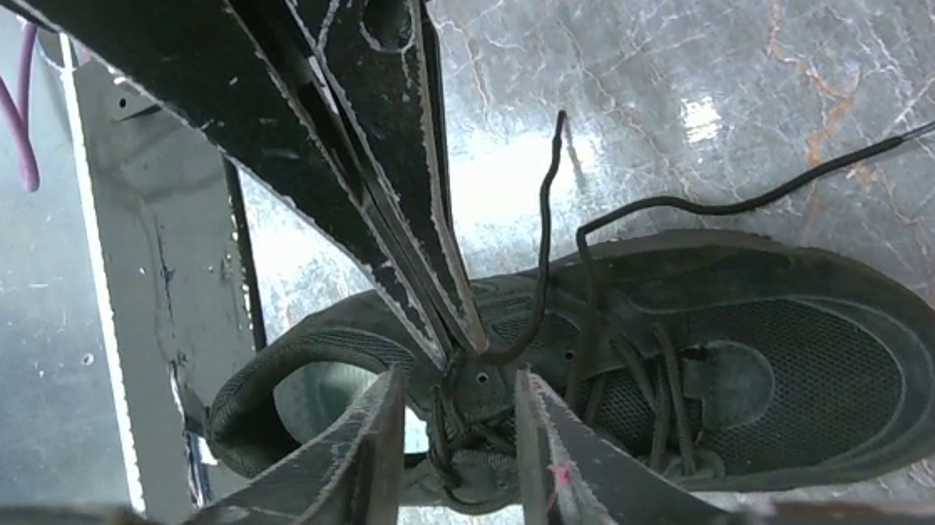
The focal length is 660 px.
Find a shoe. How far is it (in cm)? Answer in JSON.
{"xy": [745, 361], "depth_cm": 21.0}
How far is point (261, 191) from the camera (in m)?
0.382
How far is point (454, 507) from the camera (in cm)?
21.3
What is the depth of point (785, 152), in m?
0.268
